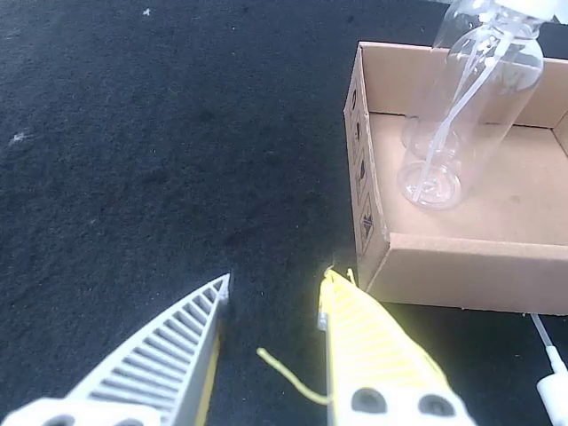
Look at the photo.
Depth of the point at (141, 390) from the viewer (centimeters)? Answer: About 8.1 cm
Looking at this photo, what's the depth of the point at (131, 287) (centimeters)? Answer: About 19.3 cm
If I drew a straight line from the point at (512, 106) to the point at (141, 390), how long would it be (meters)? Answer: About 0.187 m
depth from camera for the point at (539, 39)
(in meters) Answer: About 0.349 m
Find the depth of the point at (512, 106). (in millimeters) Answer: About 183 mm
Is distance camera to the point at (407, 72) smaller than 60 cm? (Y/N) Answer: Y
